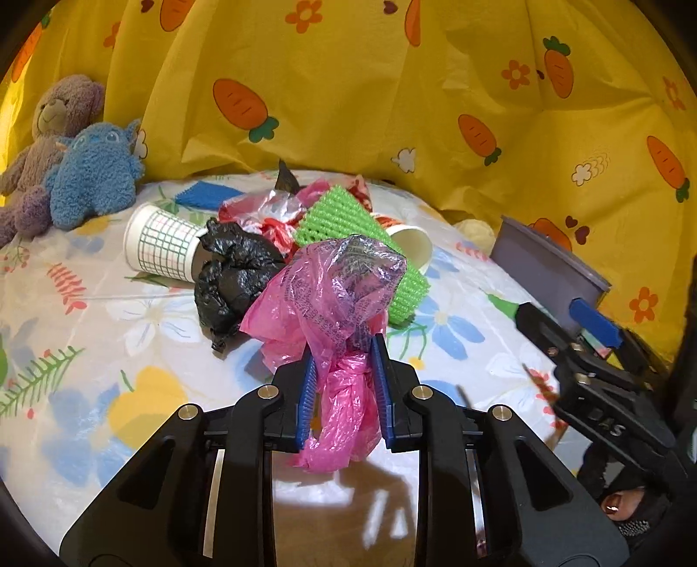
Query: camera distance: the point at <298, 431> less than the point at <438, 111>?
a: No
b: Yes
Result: b
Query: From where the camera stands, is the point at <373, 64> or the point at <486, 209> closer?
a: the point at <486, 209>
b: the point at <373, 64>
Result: b
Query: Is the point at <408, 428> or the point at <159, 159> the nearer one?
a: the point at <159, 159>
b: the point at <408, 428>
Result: b
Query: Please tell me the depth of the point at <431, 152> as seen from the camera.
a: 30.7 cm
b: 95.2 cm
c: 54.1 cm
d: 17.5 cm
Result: c
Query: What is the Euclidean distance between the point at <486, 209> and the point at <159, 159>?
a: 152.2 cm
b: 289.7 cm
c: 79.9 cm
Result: c
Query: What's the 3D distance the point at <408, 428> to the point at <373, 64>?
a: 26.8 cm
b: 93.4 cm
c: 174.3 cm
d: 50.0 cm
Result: d
